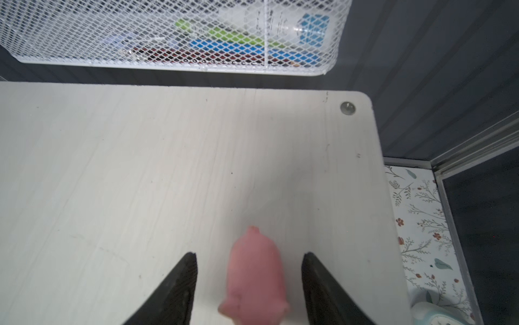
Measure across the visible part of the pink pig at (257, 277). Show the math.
Physical span ≈ 2.9 cm
Edge pixels: (227, 271), (284, 284)
Span in pixels = sqrt((284 - 227)^2 + (284 - 271)^2) = 58 px
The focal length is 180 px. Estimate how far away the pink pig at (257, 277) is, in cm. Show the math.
Distance = focal length * physical span / span in pixels = 180 * 2.9 / 58 = 9.0 cm
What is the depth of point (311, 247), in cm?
11.3
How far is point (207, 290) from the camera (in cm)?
10.9
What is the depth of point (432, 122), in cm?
38.0
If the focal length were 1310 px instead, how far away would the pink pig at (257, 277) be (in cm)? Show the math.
Distance = focal length * physical span / span in pixels = 1310 * 2.9 / 58 = 65.5 cm
